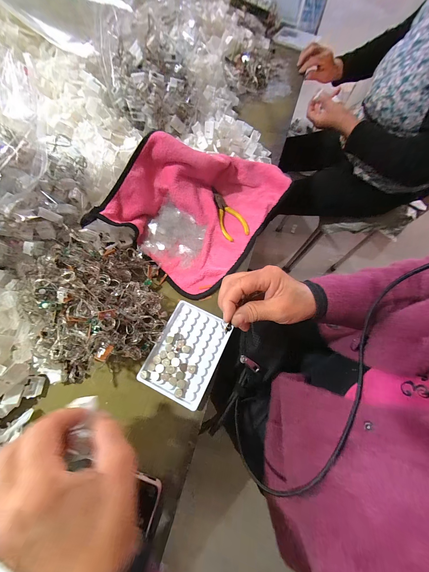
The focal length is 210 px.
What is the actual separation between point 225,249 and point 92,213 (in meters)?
0.221

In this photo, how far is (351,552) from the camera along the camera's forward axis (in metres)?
0.157

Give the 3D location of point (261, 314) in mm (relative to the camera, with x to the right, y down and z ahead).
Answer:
(58, 35, 252)

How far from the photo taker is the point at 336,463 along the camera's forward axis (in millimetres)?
211

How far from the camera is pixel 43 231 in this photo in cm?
30.2

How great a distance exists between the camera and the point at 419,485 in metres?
0.149

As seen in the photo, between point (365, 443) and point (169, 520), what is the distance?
0.238 meters

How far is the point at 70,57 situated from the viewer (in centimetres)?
36.6

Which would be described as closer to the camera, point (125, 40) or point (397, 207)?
point (125, 40)

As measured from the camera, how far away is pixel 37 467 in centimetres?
14.3

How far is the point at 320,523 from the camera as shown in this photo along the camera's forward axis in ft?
0.618

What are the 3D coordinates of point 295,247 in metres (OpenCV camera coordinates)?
(0.504, -0.241, 1.291)

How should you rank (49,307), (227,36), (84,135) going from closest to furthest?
(49,307) < (84,135) < (227,36)

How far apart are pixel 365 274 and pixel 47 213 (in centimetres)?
46.8

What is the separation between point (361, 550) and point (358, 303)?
227mm

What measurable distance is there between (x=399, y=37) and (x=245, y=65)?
1.546ft

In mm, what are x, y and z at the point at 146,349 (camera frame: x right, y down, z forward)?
(-100, 94, 303)

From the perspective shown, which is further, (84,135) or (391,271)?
(84,135)

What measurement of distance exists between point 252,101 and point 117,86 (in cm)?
35.5

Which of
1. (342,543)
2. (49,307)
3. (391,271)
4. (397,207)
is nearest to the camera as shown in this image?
(342,543)

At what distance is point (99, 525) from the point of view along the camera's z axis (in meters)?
0.141

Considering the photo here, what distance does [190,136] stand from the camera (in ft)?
1.389

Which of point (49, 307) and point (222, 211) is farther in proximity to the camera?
point (222, 211)
